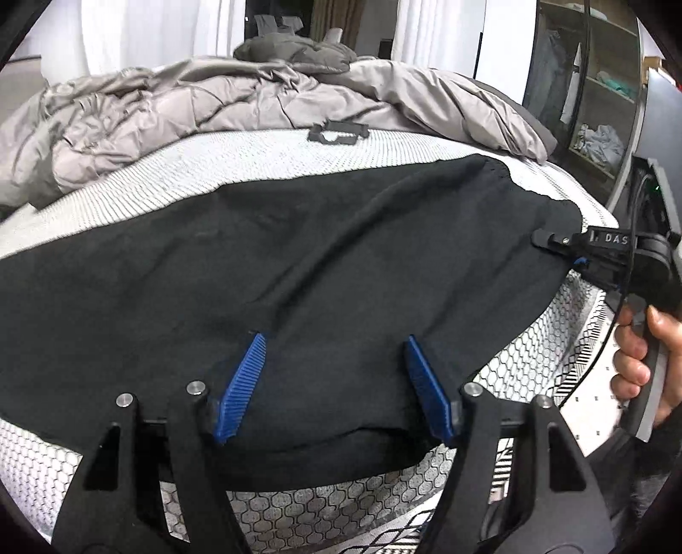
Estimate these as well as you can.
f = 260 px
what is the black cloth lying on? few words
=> On the patterned bed surface
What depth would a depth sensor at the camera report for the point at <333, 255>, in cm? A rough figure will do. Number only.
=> 20
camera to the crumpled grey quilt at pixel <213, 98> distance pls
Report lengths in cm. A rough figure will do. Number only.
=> 52
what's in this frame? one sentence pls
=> A wrist or hand-held camera view of a black cloth spread on a patterned bed, with gripper jaws in front, a hand holding another gripper-like device on the right, and bunched-up bedding behind.
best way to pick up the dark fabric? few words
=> Pinch an edge or fold, lift gently
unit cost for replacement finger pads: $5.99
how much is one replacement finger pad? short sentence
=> One replacement finger pad costs $5.99.
